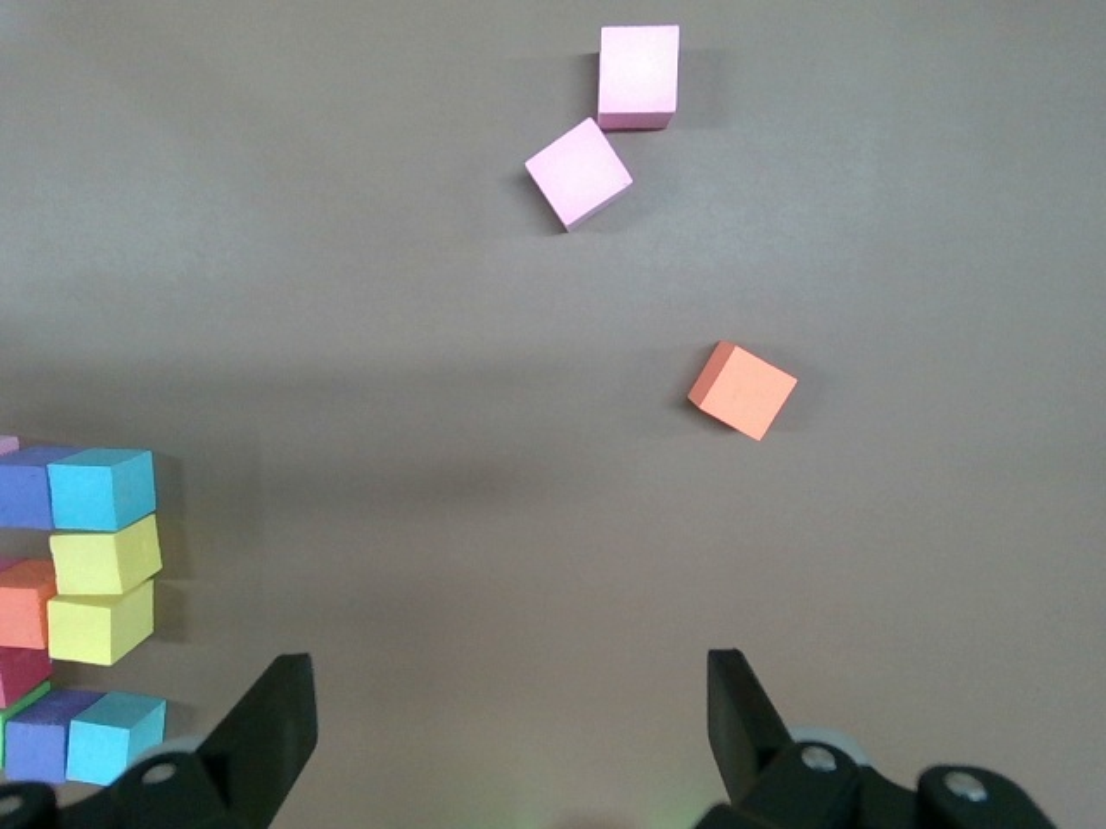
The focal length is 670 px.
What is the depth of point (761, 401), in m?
0.544
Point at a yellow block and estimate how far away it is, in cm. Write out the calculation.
Position in the image: (94, 562)
Edge pixels: (101, 532), (114, 594)
Span in pixels = √((114 - 101)² + (594 - 532)²) = 63 px
Real span ≈ 6.0 cm
Distance from the camera = focal length · real span / span in pixels = 670 · 6.0 / 63 = 63.8 cm
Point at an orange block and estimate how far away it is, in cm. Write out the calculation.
Position in the image: (738, 389)
Edge pixels: (723, 422), (760, 358)
Span in pixels = √((760 - 723)² + (422 - 358)²) = 74 px
Real span ≈ 6.0 cm
Distance from the camera = focal length · real span / span in pixels = 670 · 6.0 / 74 = 54.3 cm
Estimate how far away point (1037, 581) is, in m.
0.626
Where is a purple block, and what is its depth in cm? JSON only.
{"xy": [25, 484], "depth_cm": 58.9}
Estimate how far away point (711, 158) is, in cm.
57.0
